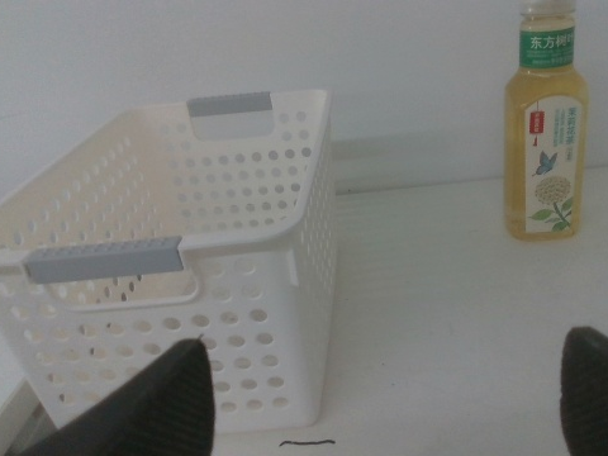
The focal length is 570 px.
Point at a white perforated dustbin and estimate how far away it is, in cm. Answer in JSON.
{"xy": [167, 304], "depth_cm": 28.2}
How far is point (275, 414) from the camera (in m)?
0.337
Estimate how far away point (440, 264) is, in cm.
49.4
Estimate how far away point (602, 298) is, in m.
0.424
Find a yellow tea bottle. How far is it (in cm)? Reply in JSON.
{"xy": [546, 120], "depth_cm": 44.3}
